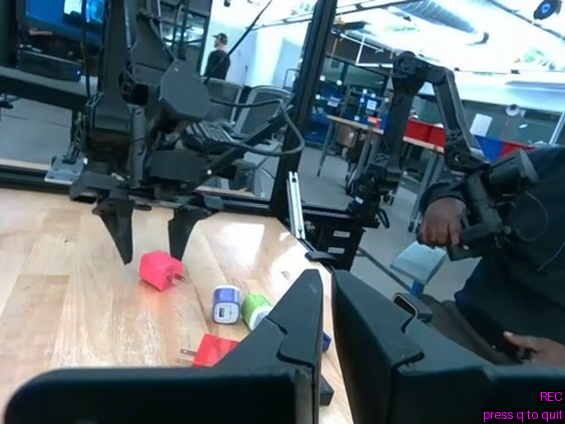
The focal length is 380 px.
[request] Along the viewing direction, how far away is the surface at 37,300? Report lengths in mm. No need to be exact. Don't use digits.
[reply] three hundred eighty-six millimetres
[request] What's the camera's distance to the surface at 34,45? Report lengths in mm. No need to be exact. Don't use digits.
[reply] one thousand twenty-seven millimetres
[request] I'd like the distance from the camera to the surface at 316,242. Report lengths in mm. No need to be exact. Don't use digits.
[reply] eight hundred eighty-five millimetres
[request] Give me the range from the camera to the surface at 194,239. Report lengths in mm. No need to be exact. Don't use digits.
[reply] six hundred twenty millimetres
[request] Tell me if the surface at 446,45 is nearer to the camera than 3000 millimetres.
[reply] no
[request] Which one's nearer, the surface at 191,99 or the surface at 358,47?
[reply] the surface at 191,99
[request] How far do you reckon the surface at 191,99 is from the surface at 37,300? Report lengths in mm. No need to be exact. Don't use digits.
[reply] two hundred seventy-one millimetres
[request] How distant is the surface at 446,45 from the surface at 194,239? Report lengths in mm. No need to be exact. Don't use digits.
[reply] five thousand ninety-eight millimetres
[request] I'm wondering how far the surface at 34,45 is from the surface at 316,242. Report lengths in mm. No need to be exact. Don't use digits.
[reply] nine hundred thirteen millimetres
